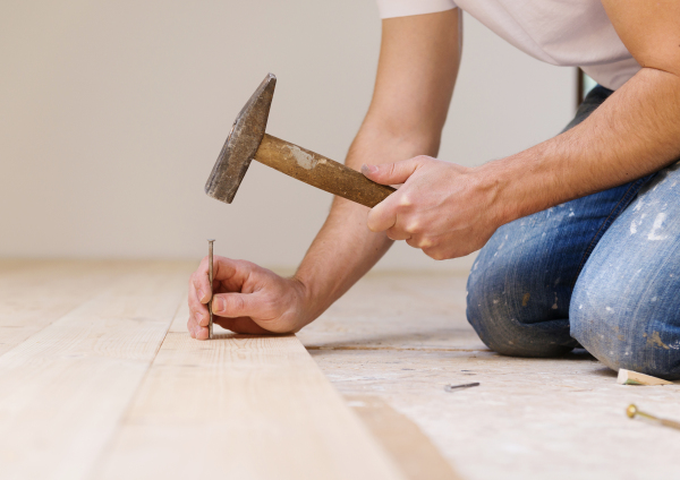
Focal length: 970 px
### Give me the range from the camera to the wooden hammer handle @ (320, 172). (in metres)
Maybe 0.896 metres.

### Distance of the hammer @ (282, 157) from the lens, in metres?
About 0.890 metres.

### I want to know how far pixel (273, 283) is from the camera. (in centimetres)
Roughly 93.3 centimetres.

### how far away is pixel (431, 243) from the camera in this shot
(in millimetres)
898 millimetres from the camera.

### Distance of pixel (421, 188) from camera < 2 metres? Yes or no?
Yes.

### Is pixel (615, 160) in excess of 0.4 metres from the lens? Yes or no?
Yes.

